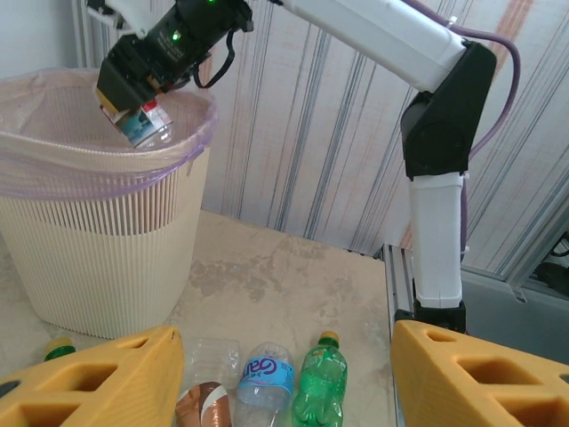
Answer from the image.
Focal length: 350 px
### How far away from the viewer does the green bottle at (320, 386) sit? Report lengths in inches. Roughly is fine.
17 in.

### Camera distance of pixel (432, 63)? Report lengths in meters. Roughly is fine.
0.33 m.

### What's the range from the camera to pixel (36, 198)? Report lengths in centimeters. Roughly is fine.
35 cm.

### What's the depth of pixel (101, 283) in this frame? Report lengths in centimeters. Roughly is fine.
42 cm.

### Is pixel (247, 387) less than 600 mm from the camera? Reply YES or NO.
YES.

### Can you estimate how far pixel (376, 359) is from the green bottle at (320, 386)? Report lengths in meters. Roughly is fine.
0.15 m.

